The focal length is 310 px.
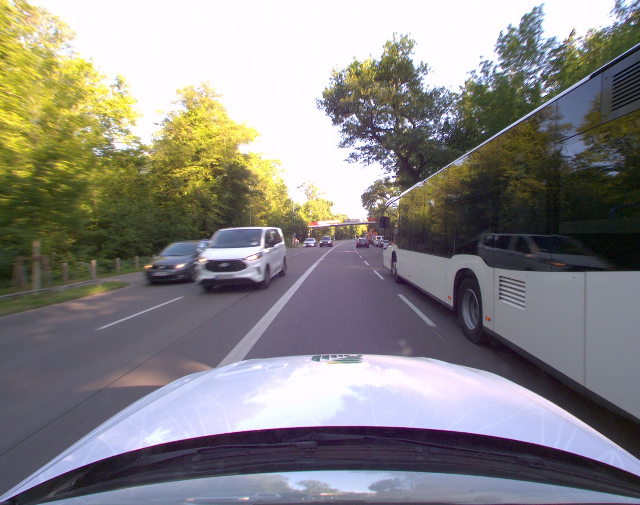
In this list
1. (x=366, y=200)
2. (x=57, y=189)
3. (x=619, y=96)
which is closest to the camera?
(x=619, y=96)

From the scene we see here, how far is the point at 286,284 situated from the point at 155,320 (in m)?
4.70

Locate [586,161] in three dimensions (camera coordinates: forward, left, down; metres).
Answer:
(4.40, -3.93, -1.33)

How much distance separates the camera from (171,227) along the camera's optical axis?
27.3 meters

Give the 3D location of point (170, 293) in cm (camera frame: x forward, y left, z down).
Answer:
(952, 438, 118)

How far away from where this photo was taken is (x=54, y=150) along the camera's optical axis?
8328mm

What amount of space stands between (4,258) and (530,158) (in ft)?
53.6

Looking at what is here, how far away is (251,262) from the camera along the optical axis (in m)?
9.66

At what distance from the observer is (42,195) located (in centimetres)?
825

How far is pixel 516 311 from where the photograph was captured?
3291 mm

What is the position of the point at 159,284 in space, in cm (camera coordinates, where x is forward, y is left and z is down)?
(1173, 581, 112)

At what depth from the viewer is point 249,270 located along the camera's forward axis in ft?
32.1

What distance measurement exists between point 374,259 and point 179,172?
18.8 meters

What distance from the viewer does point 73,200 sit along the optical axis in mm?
9146

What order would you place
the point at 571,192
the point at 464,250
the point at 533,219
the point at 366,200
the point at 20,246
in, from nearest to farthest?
the point at 533,219, the point at 464,250, the point at 571,192, the point at 20,246, the point at 366,200

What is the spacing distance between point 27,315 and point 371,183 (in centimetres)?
7126

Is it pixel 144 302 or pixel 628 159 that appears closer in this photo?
pixel 628 159

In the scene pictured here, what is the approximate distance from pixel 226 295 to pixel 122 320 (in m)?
2.72

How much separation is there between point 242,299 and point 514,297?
6.18m

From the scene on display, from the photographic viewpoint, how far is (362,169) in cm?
2609

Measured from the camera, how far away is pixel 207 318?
625 cm

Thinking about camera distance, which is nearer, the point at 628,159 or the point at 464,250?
the point at 628,159

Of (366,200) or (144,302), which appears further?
(366,200)
